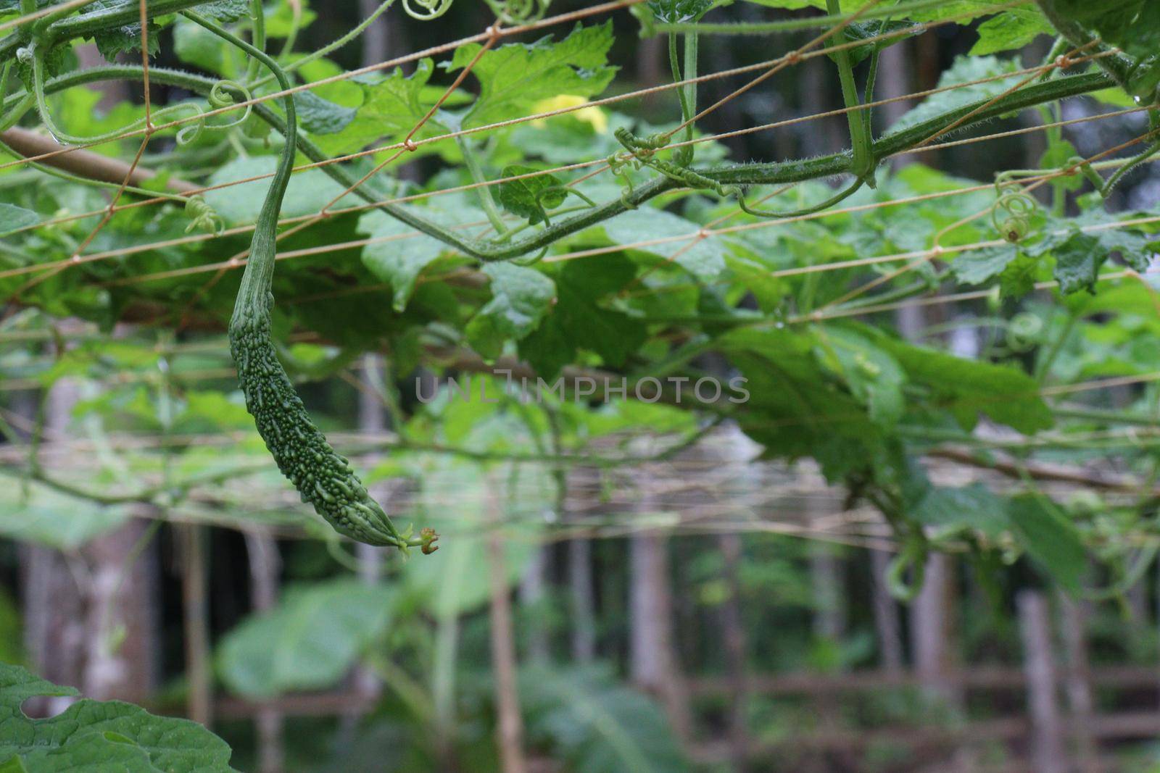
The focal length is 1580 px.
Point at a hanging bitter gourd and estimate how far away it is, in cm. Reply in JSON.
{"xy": [274, 382], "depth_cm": 62.5}
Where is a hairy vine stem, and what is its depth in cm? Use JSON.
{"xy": [636, 195], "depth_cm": 72.3}
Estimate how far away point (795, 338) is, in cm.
105.2
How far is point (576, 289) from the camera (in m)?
0.985
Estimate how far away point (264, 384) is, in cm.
62.5
